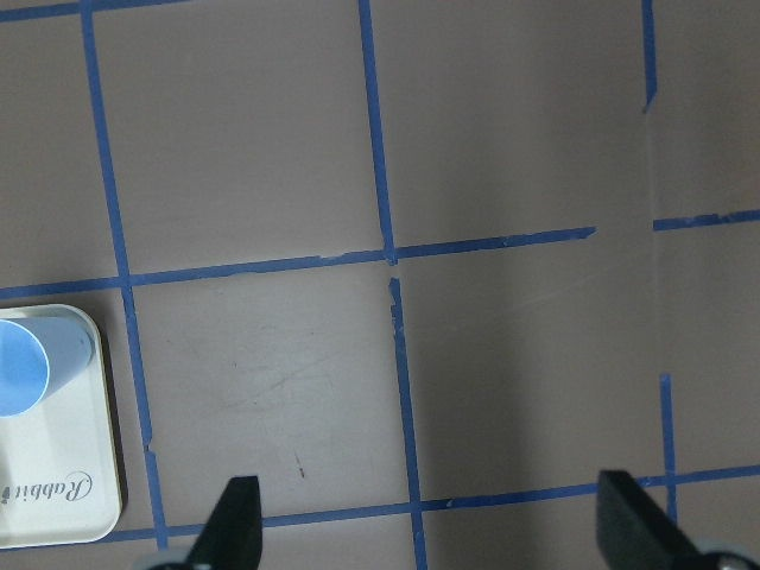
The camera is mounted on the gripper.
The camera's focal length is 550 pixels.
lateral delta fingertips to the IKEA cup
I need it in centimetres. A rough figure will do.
27 cm left

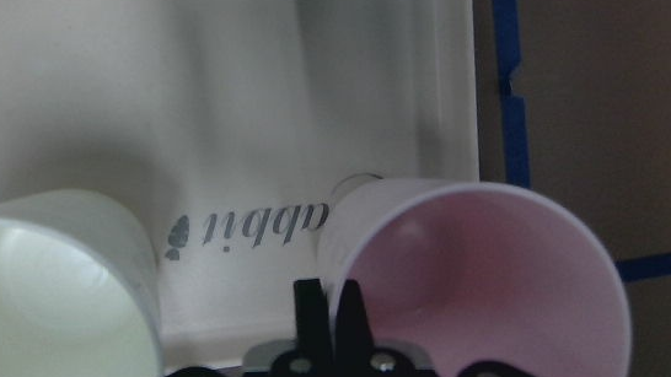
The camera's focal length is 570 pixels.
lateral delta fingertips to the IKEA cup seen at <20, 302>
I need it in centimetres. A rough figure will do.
10 cm left

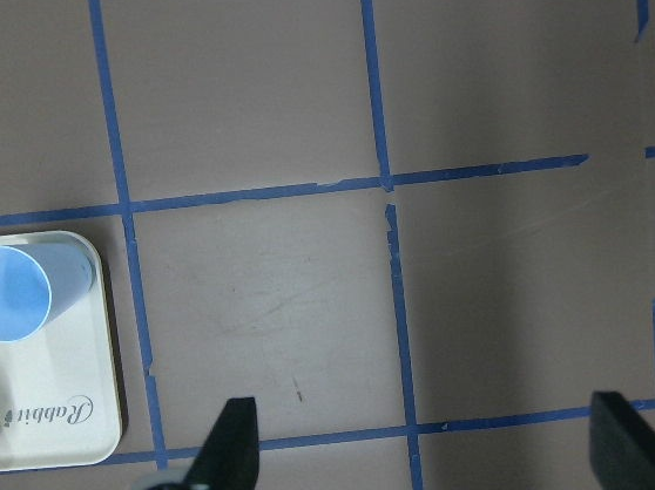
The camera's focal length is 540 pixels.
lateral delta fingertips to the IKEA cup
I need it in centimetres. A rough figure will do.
31 cm left

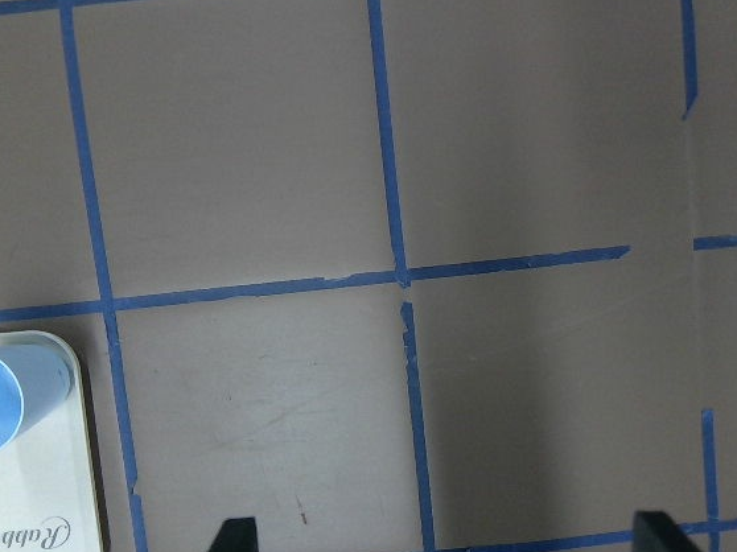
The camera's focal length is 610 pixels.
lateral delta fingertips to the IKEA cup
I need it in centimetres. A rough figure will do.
27 cm left

